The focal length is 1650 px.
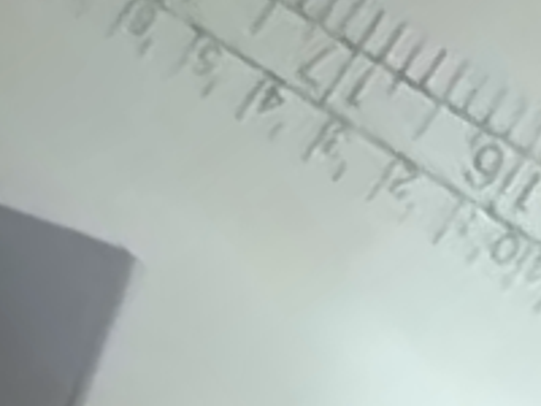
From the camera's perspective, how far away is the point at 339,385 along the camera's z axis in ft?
0.69

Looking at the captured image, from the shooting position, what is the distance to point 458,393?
0.691 ft

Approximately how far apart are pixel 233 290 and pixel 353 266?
0.02 metres

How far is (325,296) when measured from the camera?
213 mm

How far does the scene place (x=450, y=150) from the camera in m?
0.22

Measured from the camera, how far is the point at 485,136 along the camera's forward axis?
8.57 inches

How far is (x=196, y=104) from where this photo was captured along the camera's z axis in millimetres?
218

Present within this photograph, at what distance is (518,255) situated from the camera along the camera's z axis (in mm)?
214

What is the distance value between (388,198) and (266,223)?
0.02 metres

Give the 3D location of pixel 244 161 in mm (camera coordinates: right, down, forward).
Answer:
(-3, -5, 217)

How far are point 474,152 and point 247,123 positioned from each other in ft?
0.10

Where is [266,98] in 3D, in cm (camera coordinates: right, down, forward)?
(-0.1, -1.4, 21.9)

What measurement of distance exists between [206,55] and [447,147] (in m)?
0.03

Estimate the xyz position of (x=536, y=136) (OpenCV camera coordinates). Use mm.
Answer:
(35, -9, 218)

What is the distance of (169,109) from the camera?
21.8 centimetres

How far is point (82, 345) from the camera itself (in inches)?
8.33

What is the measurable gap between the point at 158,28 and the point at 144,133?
0.047 ft

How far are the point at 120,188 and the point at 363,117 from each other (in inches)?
1.31
